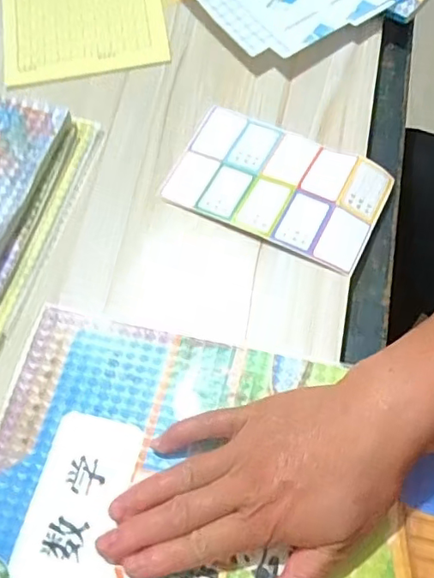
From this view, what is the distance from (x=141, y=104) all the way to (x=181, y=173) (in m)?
0.08

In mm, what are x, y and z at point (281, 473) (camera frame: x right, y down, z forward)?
(33, 92, 266)

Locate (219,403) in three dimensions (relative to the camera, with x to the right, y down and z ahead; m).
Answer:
(0.002, 0.068, 0.320)

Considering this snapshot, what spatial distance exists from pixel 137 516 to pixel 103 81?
1.082ft

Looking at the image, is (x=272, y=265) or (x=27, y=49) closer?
(x=272, y=265)

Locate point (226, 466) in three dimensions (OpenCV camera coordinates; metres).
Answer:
(0.005, 0.094, 0.283)

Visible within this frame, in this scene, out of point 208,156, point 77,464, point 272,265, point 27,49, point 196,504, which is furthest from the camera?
point 27,49

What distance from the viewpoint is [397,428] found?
25.0 cm

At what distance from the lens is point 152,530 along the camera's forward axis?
28.1 centimetres

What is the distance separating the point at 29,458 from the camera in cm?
32.3

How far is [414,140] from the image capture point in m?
0.50

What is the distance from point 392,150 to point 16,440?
329mm

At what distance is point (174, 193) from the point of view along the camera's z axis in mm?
392

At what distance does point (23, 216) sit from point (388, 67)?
30.4 centimetres

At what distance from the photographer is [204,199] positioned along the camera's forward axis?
1.267ft

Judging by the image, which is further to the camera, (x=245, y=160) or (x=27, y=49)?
(x=27, y=49)

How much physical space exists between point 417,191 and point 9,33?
0.38 metres

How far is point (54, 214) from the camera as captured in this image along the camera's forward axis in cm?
39.5

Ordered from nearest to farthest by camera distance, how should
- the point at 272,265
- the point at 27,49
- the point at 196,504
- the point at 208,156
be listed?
the point at 196,504 → the point at 272,265 → the point at 208,156 → the point at 27,49

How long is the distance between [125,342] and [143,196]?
11.2 centimetres

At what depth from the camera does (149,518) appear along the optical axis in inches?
11.15

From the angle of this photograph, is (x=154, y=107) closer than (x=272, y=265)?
No

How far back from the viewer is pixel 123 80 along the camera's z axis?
17.53 inches
